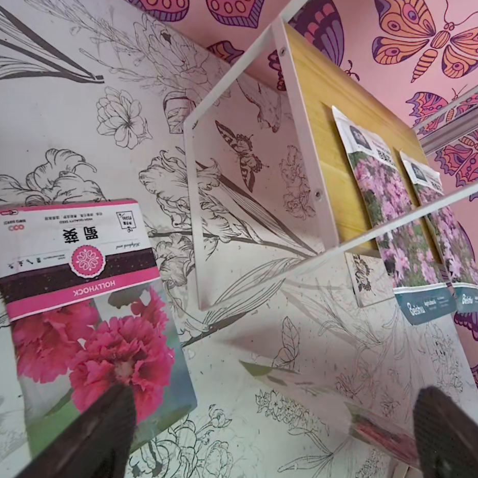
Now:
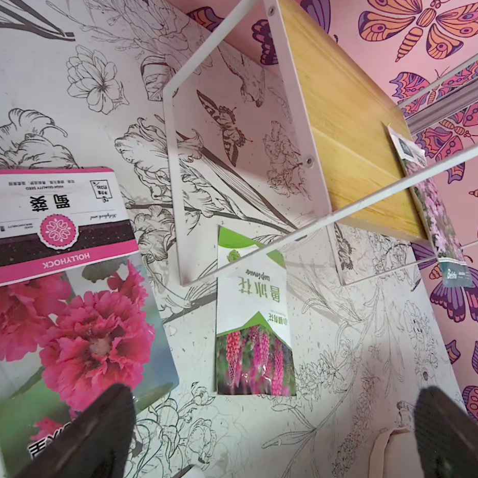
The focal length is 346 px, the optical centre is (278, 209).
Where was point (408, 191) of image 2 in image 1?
[421, 218]
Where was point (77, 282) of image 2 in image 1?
[103, 308]
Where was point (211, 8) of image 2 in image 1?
[229, 42]
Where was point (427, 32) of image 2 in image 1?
[442, 53]
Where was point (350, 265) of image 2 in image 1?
[368, 286]
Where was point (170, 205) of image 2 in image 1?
[189, 232]
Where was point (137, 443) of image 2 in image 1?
[157, 463]
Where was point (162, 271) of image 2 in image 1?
[182, 296]
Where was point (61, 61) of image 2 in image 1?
[92, 102]
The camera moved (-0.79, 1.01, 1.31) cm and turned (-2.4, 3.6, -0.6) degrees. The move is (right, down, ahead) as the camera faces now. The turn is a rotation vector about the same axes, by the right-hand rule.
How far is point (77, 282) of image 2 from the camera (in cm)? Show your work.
In image 1: (103, 308)
Lens distortion: small, but non-square pixels can throw off triangulation
Depth ≈ 23.8 cm
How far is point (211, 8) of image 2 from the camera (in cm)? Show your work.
In image 1: (229, 42)
Lens distortion: small, but non-square pixels can throw off triangulation
Depth ≈ 49.8 cm
